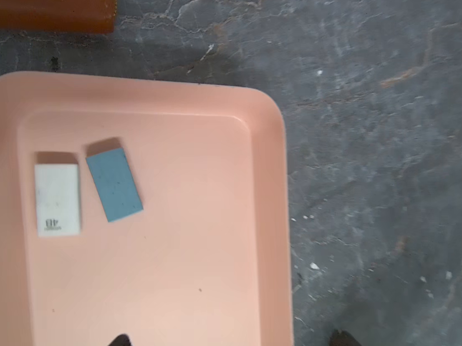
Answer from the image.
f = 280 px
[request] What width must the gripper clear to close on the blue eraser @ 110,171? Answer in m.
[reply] 0.024 m
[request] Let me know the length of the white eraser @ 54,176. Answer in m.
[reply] 0.043 m
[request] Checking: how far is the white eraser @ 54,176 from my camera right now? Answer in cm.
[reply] 18.0 cm
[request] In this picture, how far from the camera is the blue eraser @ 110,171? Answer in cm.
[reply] 19.0 cm
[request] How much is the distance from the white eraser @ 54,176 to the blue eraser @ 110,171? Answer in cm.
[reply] 3.3 cm
